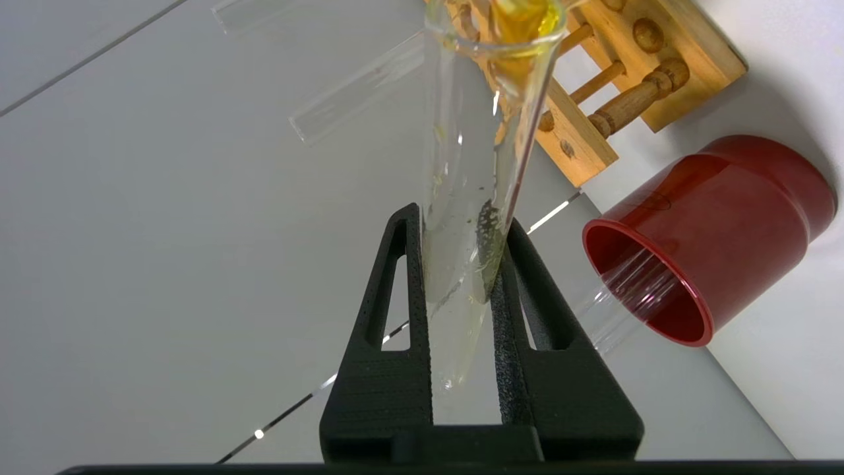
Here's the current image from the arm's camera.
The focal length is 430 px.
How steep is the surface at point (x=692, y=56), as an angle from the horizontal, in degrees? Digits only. 6
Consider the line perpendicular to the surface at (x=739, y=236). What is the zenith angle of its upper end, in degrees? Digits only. 87
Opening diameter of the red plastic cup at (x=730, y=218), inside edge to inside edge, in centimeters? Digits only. 7.2
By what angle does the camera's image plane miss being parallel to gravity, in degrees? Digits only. 5
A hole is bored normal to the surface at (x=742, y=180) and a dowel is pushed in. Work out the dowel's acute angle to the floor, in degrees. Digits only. 1
